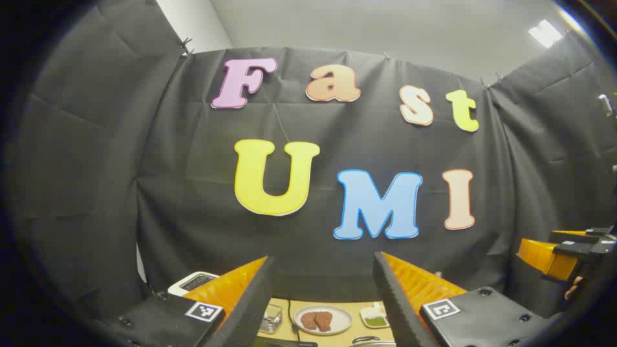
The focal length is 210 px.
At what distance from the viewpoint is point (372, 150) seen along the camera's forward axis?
0.854 m

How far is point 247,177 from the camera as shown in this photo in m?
0.812

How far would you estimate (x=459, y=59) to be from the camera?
1558 mm

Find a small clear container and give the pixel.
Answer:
(271, 318)

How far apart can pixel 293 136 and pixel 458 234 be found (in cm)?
93.7

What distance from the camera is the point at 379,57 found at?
1003 mm

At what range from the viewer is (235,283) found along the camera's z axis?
105mm

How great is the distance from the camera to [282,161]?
33.02 inches

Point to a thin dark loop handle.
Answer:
(365, 338)

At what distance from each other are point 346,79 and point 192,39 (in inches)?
53.78

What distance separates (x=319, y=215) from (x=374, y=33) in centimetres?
217.7

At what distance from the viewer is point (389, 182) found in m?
0.822

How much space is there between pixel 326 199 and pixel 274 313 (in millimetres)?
539

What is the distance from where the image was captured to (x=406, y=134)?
0.873 m

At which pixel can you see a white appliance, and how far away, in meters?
[191,282], 0.529 meters

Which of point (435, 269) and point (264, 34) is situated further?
point (264, 34)

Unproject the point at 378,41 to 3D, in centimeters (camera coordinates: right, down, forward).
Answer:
(75.0, -165.0, 173.2)

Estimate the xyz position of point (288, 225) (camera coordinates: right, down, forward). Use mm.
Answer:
(-79, 231, 789)

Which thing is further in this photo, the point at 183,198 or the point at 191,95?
the point at 191,95

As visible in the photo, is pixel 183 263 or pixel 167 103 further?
pixel 167 103
